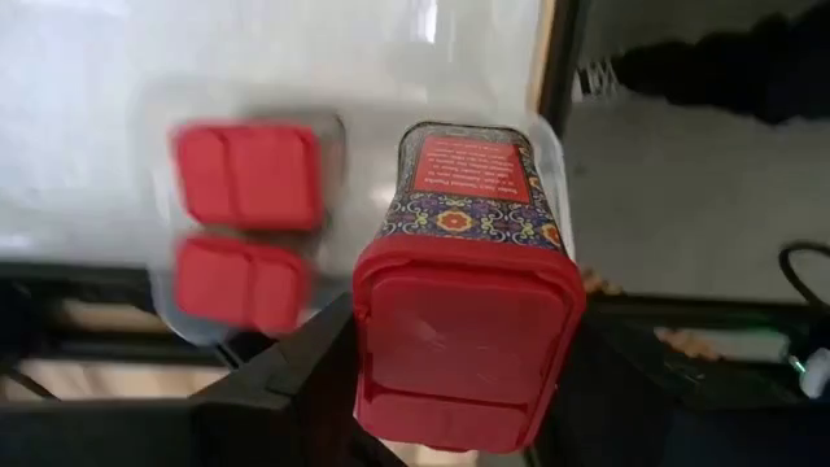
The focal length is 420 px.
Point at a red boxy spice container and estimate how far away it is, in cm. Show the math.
Location: (468, 299)
Opposite edges: (353, 283), (582, 291)
Size in the image = √((582 − 353)² + (291 − 283)²) = 229 px
Physical size ≈ 4.6 cm
Depth = focal length × physical size ÷ size in the image = 420 × 4.6 ÷ 229 = 8.4 cm
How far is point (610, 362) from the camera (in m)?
0.076
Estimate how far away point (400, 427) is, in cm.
10.4
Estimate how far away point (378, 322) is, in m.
0.088
